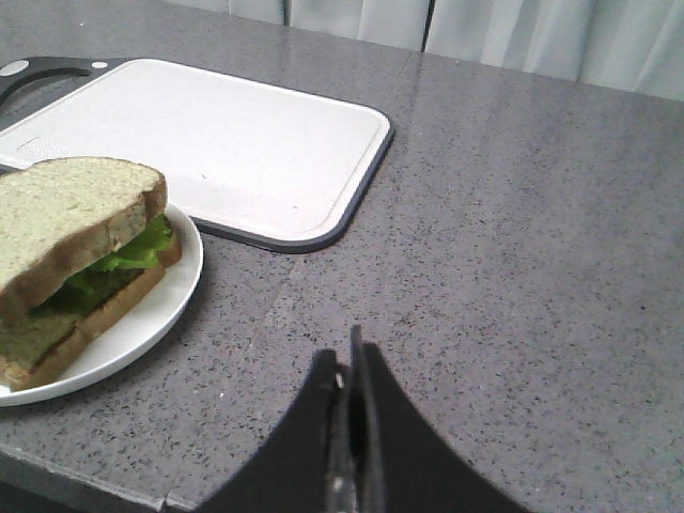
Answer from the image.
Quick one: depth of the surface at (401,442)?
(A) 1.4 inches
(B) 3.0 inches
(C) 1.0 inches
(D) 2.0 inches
(B) 3.0 inches
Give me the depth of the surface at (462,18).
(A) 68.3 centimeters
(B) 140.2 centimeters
(A) 68.3 centimeters
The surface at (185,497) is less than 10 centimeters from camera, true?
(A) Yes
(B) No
(B) No
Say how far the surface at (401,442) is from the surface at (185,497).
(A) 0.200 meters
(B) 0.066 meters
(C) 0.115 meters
(A) 0.200 meters
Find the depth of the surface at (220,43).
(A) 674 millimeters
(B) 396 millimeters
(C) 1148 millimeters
(A) 674 millimeters
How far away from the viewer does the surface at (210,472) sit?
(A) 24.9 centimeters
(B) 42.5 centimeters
(A) 24.9 centimeters
